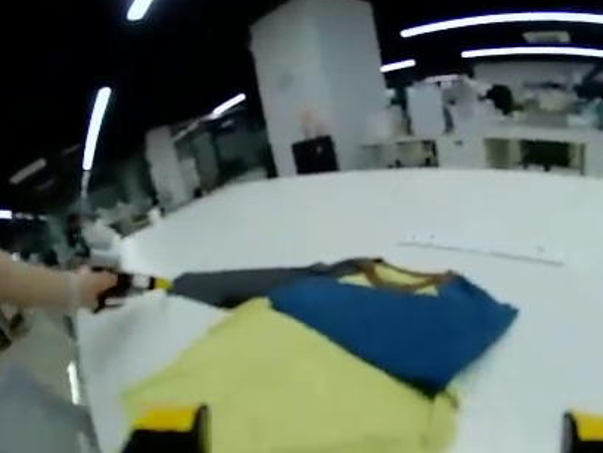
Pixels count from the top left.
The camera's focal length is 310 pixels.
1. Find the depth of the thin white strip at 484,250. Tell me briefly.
The thin white strip at 484,250 lies at roughly 1.4 ft from the camera.
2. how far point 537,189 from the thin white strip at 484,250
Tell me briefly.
As the crow flies, point 537,189 to the thin white strip at 484,250 is 1.3 ft.
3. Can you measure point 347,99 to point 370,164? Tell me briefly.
Going straight from point 347,99 to point 370,164 covers 2.4 ft.
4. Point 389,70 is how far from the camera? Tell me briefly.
In camera coordinates, point 389,70 has a depth of 15.4 ft.
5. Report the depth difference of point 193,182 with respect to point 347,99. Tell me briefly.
In this image, point 193,182 is behind point 347,99 by roughly 8.5 ft.
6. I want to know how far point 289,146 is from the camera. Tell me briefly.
The z-distance from the camera to point 289,146 is 10.7 ft.
